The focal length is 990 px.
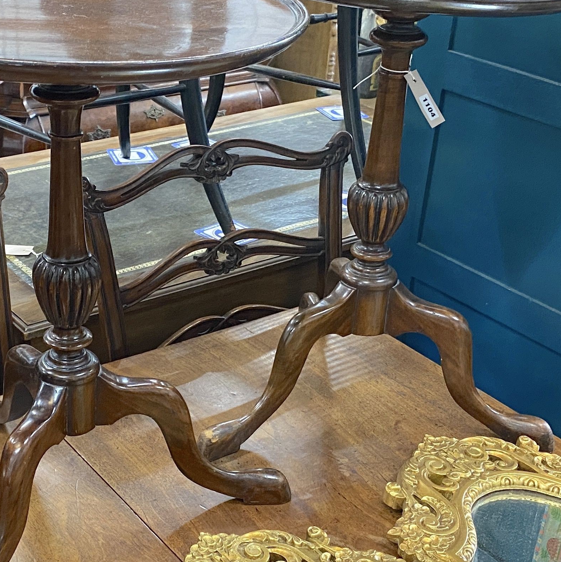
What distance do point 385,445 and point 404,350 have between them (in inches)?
13.6

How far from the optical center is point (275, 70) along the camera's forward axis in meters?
2.45

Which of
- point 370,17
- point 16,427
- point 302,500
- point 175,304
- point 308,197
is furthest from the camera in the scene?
point 370,17

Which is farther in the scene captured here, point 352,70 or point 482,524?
point 352,70

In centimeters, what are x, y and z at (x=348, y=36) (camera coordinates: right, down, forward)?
(16, -57, 232)

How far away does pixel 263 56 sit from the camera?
3.24 ft

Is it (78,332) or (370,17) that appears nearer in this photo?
(78,332)

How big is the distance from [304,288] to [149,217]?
1.32 ft

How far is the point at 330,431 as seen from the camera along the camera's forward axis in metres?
1.62

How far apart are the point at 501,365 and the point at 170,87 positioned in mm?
1034

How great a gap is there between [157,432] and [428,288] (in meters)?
0.76

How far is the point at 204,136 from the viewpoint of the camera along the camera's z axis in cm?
224

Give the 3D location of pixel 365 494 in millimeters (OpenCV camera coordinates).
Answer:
(124, 312, 1461)

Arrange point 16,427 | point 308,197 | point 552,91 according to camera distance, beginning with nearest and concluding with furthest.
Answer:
point 16,427 → point 552,91 → point 308,197

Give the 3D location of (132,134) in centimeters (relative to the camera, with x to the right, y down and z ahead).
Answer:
(-45, -44, 297)

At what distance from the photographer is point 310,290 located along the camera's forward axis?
7.66 ft

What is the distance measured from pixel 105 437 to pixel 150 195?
102cm

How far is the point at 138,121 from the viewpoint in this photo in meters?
3.55

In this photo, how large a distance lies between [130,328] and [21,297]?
9.2 inches

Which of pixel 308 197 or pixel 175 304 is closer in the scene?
pixel 175 304

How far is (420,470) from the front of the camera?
1456 millimetres

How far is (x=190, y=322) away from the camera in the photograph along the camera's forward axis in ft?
6.77

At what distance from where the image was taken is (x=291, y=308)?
2166mm
